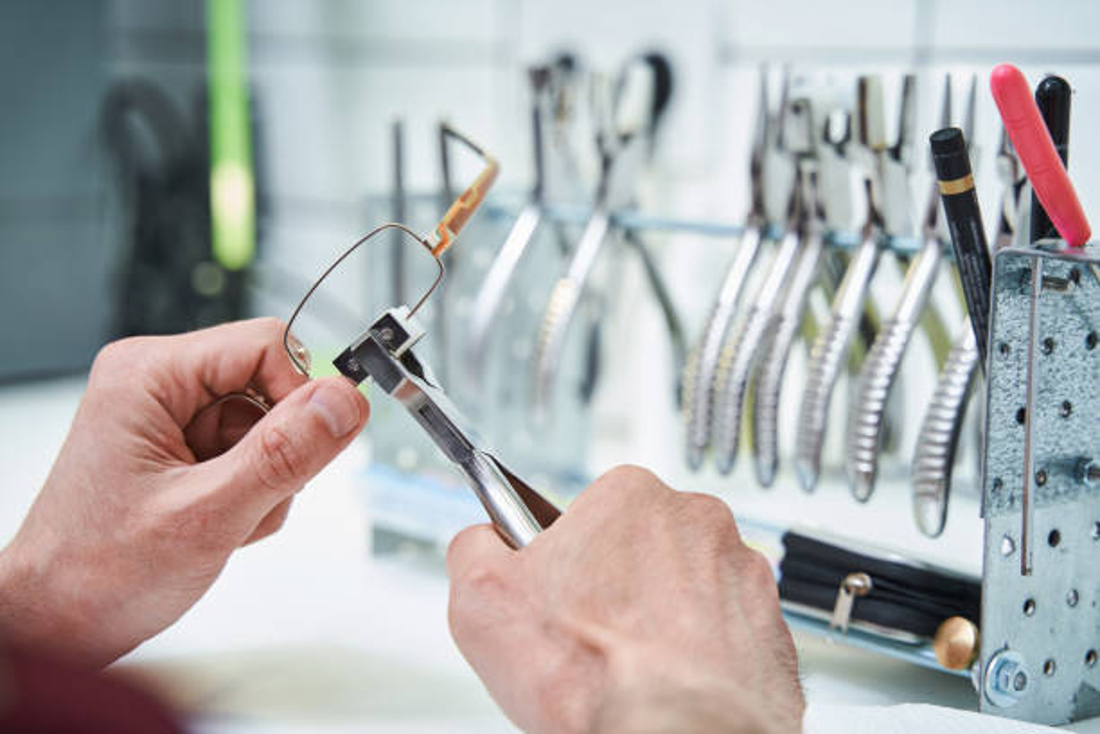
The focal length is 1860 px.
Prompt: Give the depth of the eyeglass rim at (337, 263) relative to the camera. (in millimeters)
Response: It's roughly 557 millimeters from the lens.

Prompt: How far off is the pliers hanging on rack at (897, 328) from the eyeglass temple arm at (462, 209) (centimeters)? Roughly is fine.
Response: I get 14 centimeters.

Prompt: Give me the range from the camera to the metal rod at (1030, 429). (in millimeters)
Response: The camera is 516 millimeters from the metal rod at (1030, 429).

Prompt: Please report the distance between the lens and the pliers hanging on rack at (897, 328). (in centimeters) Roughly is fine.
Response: Approximately 57 centimeters.

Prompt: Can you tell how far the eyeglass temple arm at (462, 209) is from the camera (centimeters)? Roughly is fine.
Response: 56 centimeters from the camera.

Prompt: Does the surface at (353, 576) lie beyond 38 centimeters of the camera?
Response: Yes

